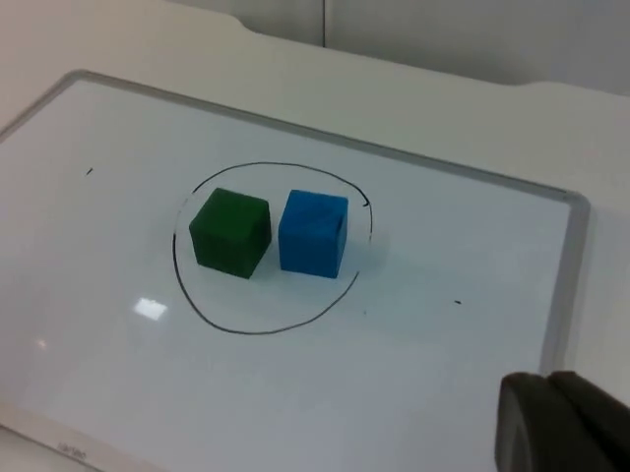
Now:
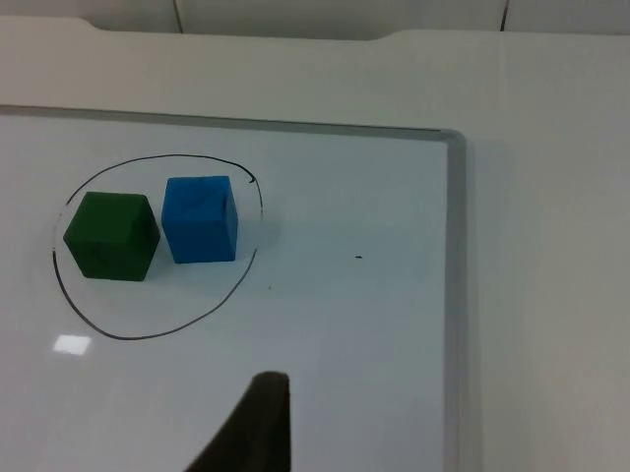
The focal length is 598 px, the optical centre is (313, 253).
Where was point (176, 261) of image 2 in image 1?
[282, 267]
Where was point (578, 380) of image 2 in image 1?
out of view
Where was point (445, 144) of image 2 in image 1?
[568, 206]
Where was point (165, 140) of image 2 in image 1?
[292, 149]
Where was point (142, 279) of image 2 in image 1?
[248, 277]
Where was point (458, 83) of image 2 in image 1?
[591, 145]
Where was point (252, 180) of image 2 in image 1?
[366, 204]
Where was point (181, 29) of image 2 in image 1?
[324, 43]
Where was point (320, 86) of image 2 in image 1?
[449, 123]
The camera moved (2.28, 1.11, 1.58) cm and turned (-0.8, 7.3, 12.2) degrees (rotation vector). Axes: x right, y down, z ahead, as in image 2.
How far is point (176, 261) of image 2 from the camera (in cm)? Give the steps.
Same point in image 1: (282, 267)
Lens distortion: small
Corrected for the turn = (282, 267) rotated by (0.8, -7.3, -12.2) degrees = (208, 273)
Disparity in x = 208 - 176 = 32 px
Pixels from centre = 208 - 313 = -105 px
Depth = (focal length * move right - pixels from centre * move ahead) / disparity = (598 * 2.28 - (-105) * 1.58) / 32 = (1363.44 - (-165.9)) / 32 = 1529.34 / 32 = 47.8 cm
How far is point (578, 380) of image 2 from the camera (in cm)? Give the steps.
Same point in image 1: out of view, so can't triangulate
Depth ≈ 40.5 cm
